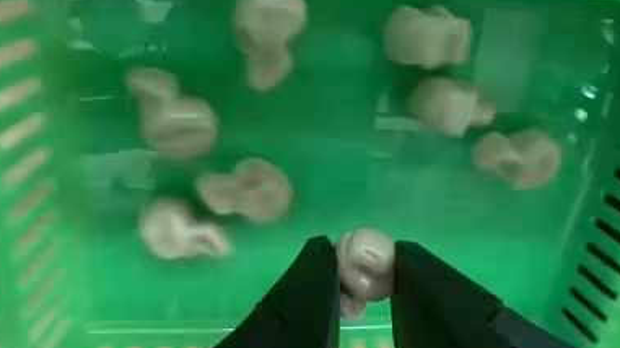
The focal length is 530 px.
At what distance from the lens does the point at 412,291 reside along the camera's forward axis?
84 mm

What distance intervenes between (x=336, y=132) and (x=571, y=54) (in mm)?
54

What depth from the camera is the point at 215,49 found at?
10.3cm

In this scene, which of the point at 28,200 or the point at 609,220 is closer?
the point at 28,200

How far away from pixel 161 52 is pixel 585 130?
0.313ft

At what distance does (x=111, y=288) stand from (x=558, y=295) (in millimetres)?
115

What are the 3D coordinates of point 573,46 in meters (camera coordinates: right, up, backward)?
(0.057, 0.028, -0.111)

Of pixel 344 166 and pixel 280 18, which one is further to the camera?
pixel 344 166

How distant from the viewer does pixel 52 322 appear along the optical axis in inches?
4.49

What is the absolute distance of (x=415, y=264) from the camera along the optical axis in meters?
0.090

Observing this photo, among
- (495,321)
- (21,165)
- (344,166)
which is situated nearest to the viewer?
(495,321)

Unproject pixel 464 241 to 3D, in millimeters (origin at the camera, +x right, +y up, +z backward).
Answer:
(38, -16, -127)

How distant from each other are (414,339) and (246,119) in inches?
2.17

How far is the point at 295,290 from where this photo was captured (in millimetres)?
80

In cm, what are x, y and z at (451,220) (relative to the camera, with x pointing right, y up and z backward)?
(3.4, -1.1, -12.4)

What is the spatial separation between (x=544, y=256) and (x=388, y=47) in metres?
0.070

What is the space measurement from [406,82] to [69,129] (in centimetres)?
6.9

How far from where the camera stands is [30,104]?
9.6 centimetres

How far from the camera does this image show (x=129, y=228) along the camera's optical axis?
119 mm

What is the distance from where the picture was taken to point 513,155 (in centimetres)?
11.7

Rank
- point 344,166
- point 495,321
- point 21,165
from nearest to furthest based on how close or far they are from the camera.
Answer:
1. point 495,321
2. point 21,165
3. point 344,166

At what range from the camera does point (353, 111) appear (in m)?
0.112

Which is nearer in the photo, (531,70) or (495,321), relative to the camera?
(495,321)
